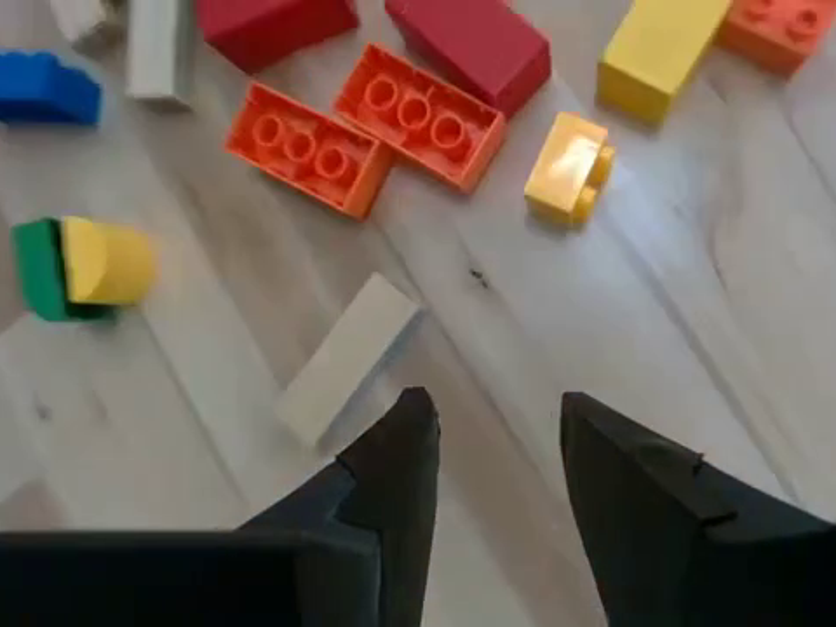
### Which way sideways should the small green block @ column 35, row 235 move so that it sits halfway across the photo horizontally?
right

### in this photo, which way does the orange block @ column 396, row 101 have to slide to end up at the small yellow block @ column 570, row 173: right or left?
right

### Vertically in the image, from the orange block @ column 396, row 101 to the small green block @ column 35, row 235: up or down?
down

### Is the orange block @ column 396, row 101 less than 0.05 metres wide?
yes

